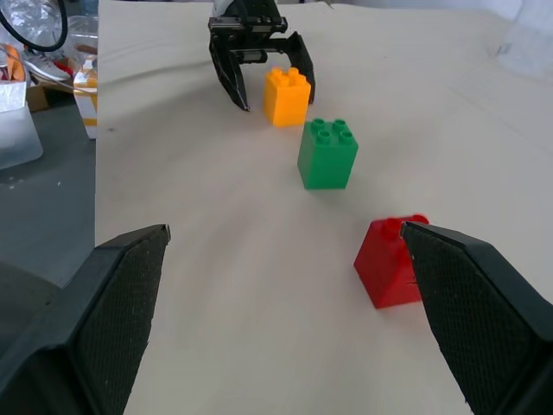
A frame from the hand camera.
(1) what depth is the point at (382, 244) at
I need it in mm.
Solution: 170 millimeters
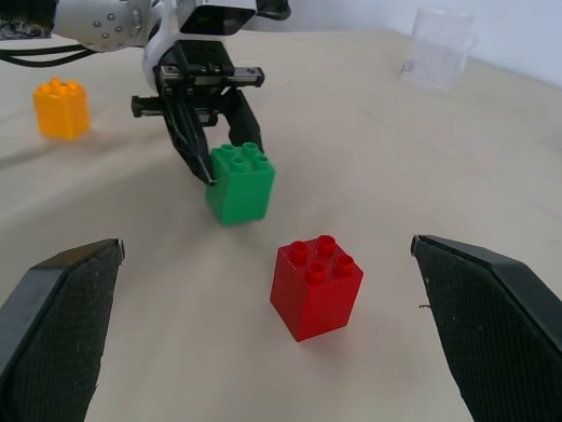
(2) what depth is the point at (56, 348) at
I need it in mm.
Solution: 64 millimeters
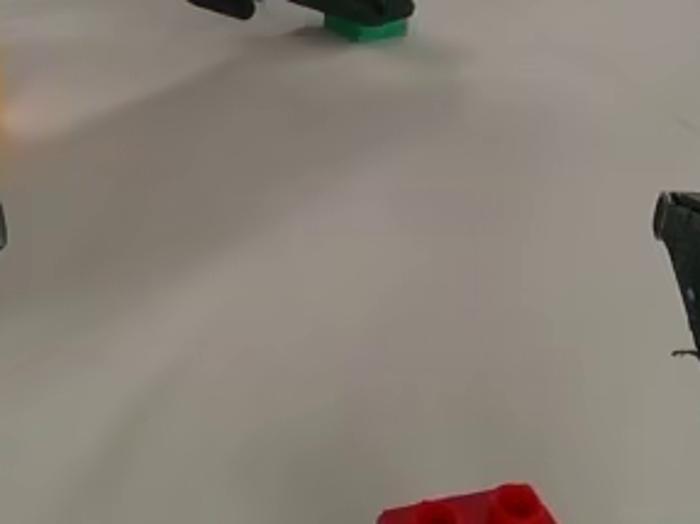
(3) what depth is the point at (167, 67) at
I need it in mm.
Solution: 422 millimeters
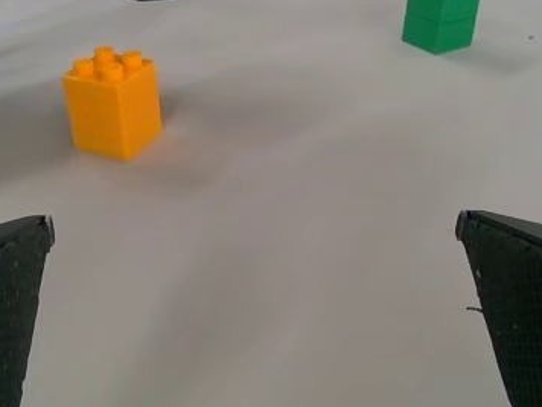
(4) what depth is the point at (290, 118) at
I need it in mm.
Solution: 309 millimeters
